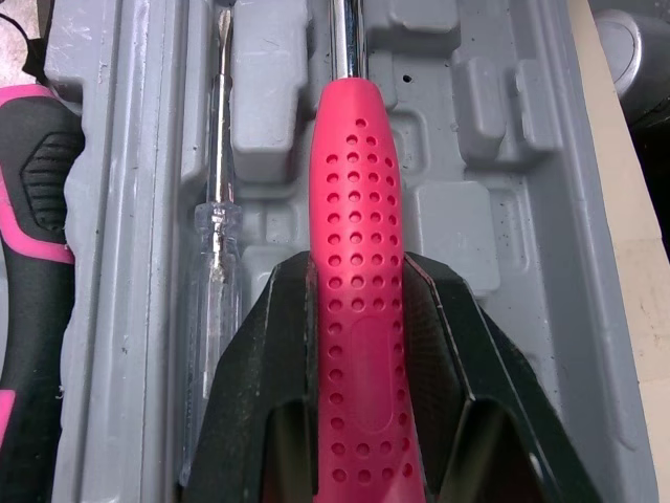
Is point (16, 224) in front of point (522, 361), as seen from the camera?
a) No b) Yes
a

When you look at this photo, can you tell me which of the two, point (456, 79) or point (34, 445), is positioned farther away from the camera that took it?
a) point (34, 445) b) point (456, 79)
b

Tell me how far into the scene point (613, 183) sits, measured from the camera.
a) 8.2 inches b) 3.5 inches c) 5.4 inches
c

Range to point (237, 220)?
a) 2.3 inches b) 4.1 inches
b

Camera distance of point (449, 287)?
a) 2.9 inches b) 2.0 inches
a

Judging from the image, how far is point (34, 445) from point (237, 220)?
a) 2.5 inches b) 1.5 inches c) 1.0 inches
a

How much is the distance from point (522, 361) to point (456, 79)?
a) 7.7 inches b) 15.9 inches c) 1.8 inches d) 3.8 inches
d

